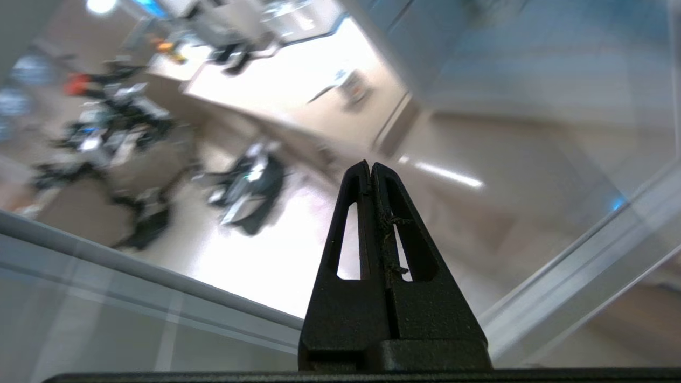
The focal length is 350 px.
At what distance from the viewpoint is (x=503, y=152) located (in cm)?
45.3

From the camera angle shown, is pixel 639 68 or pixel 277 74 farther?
pixel 277 74

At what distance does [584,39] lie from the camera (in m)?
0.390

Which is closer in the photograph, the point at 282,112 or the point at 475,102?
the point at 475,102

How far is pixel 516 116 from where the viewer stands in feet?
1.382

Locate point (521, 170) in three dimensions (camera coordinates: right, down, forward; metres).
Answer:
(0.221, -0.026, 0.424)

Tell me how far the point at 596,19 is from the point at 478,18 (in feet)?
0.495

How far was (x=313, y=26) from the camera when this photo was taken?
3.224ft

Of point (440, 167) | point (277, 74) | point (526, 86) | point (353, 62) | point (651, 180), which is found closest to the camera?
point (651, 180)

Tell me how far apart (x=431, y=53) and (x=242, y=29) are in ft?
3.439

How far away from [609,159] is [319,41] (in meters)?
0.867

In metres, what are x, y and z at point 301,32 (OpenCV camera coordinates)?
(-0.116, -0.478, 1.044)

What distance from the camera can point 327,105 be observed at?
0.831 metres

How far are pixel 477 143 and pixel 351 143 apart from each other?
0.267m

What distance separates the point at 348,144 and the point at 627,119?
1.459 ft

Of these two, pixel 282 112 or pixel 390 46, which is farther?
pixel 282 112

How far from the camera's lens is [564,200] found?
375 millimetres

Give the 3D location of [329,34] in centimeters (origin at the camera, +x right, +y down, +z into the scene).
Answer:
(-3.1, -45.2, 100.2)

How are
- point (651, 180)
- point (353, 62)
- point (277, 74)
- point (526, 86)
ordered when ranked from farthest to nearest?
point (277, 74), point (353, 62), point (526, 86), point (651, 180)

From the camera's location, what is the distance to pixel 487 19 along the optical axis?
1.597 feet

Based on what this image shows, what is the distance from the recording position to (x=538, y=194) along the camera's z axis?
397mm

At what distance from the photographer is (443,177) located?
0.499m

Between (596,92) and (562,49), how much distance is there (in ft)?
0.266
